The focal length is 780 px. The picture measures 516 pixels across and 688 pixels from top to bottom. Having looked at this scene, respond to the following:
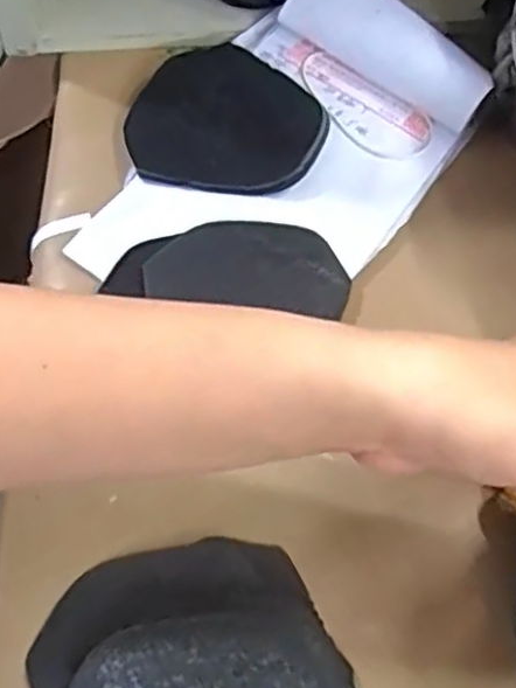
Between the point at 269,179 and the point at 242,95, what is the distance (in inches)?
2.31

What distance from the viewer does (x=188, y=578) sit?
0.332 metres

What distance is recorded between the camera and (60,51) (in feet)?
1.512

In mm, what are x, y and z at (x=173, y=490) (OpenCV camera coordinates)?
(-37, 61, 350)

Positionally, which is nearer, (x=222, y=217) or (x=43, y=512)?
(x=43, y=512)

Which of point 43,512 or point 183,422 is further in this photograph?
point 43,512

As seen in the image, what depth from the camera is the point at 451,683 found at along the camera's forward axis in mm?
326

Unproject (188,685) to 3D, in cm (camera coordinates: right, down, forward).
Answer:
(-2.5, 12.1, 30.6)

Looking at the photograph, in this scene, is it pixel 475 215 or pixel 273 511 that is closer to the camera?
pixel 273 511

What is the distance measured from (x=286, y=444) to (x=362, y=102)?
0.791 ft

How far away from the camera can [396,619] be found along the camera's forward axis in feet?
1.099

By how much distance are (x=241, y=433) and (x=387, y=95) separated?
0.252 meters

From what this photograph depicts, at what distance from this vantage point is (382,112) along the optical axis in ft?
1.404

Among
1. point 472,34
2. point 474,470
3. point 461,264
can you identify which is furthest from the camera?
point 472,34

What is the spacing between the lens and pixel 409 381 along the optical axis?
0.813 ft

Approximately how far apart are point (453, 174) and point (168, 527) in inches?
9.43

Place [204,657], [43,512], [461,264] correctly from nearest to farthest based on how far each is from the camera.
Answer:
[204,657] → [43,512] → [461,264]

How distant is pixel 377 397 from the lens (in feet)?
0.818

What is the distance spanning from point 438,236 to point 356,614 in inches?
7.36

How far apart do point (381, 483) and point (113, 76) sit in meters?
0.282

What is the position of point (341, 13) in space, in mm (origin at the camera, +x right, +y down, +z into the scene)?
(49, -193, 431)

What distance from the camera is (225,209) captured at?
0.403m

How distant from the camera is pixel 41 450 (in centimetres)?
26.7
